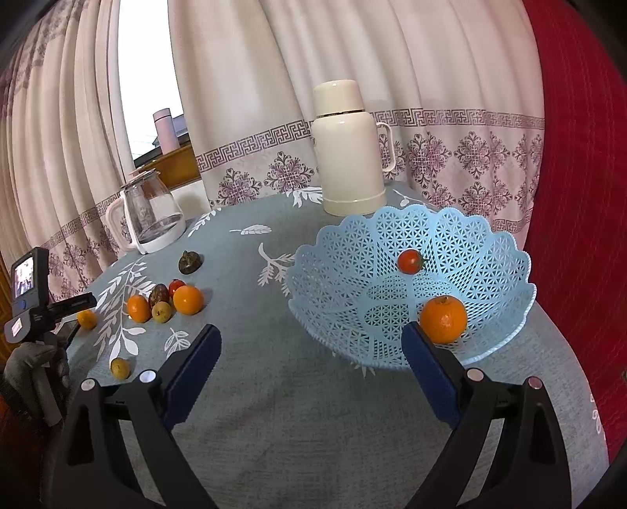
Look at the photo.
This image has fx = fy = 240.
Camera-to-surface at (479, 425) range? Give it in cm. Leave out the unit. -> 4.1
Quick one: depth of the surface at (386, 209)? Give it in cm. Leave out the unit. -> 27.7
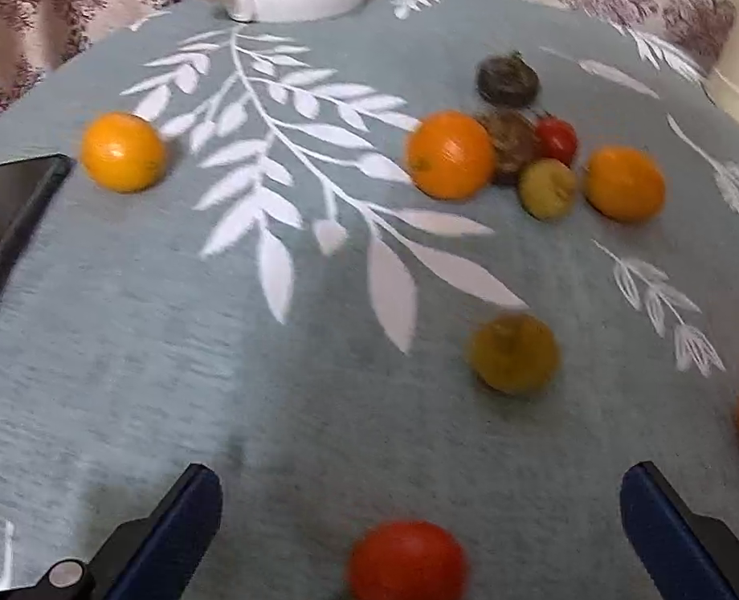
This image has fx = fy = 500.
Camera-to-surface at (649, 87) range? Give it in cm. Leave out the unit. -> 35.2
Quick one: depth of the surface at (169, 331)? Give it in cm. Leave out the unit. -> 15.9
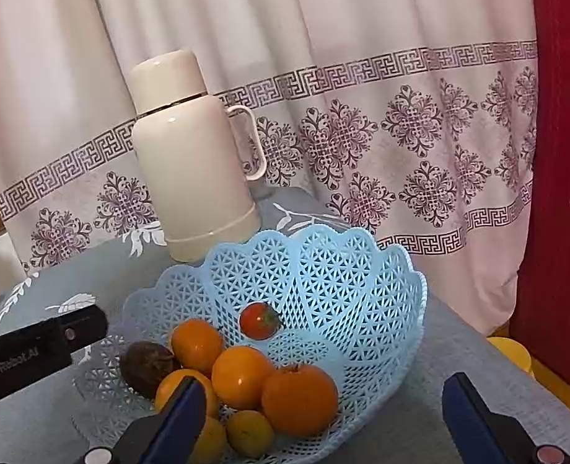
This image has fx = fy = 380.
Camera-to-surface at (248, 18) range? Give it in cm. Leave out the unit. -> 62.4
Quick one: depth of the surface at (313, 420)? Give it in cm. Leave out the unit. -> 16.7
